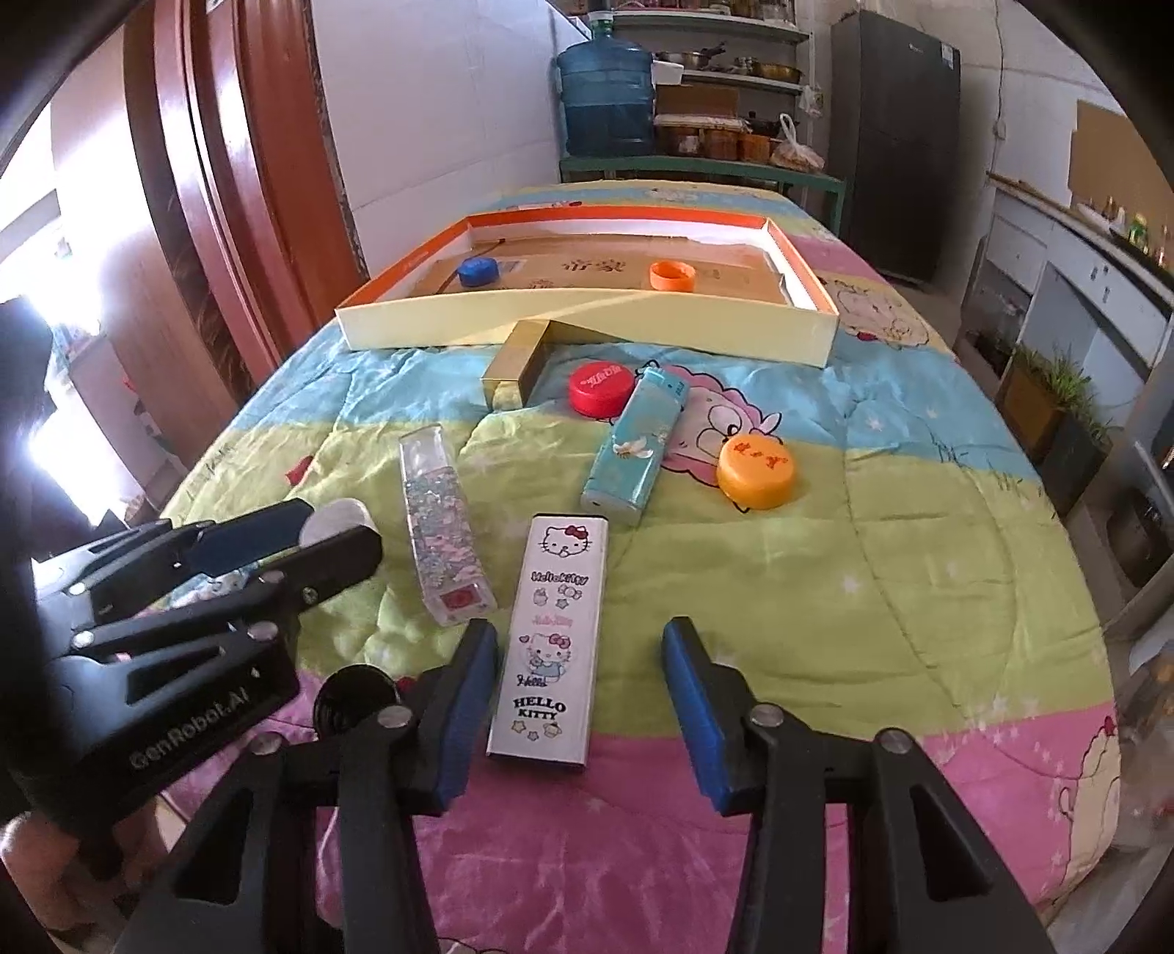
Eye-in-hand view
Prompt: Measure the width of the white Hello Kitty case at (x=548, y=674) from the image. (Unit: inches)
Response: Best guess: 1.0 inches.

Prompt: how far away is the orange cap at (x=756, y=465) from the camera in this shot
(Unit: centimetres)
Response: About 15.5 centimetres.

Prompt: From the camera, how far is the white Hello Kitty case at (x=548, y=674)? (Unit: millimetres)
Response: Somewhere near 112 millimetres.

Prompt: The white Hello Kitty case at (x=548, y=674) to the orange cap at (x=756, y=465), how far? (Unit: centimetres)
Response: It's about 10.2 centimetres.

